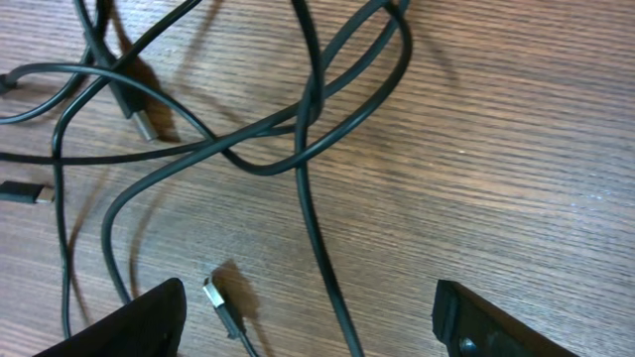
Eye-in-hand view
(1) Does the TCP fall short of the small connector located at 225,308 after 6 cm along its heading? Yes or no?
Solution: No.
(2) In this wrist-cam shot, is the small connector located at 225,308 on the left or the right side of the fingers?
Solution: Left for the small connector located at 225,308.
